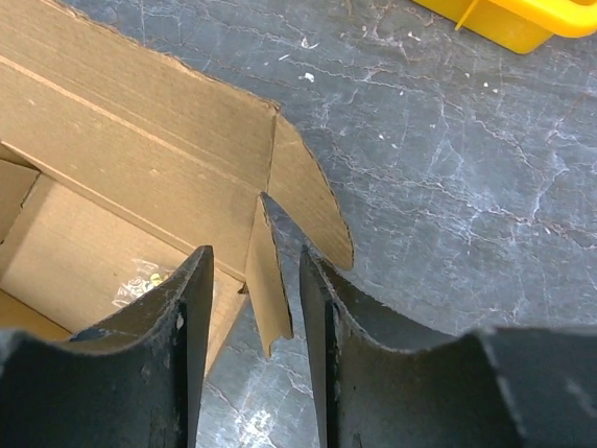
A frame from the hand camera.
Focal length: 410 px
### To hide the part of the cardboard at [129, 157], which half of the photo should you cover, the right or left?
left

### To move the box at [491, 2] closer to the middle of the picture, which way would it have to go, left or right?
left

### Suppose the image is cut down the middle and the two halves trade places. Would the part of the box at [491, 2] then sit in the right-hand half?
no

